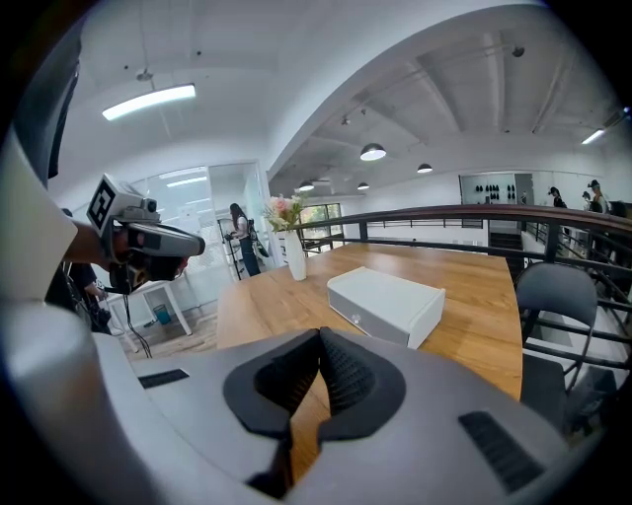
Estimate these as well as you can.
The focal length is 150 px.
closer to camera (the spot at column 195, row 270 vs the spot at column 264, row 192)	The spot at column 195, row 270.
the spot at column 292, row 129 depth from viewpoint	1.70m.
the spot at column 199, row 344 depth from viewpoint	1.28m.
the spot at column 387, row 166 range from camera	5.28m.
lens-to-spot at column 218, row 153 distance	2.18m.
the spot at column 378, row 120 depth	3.07m.
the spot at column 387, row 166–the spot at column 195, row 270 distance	7.05m.
